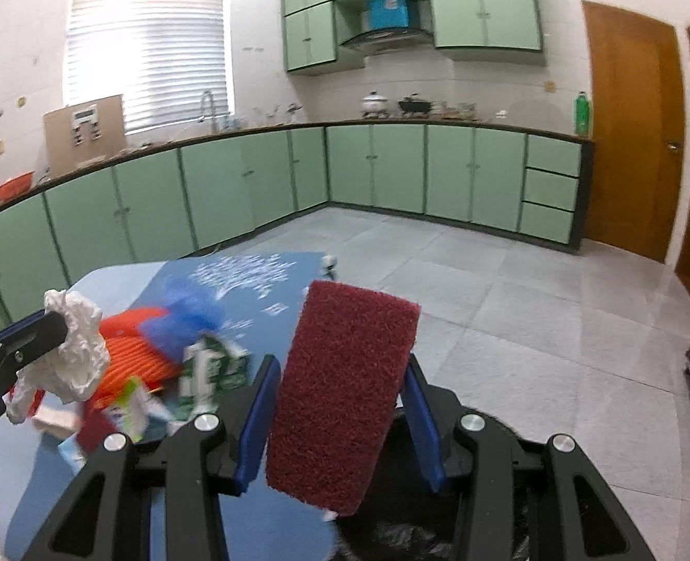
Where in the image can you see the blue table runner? column 246, row 275
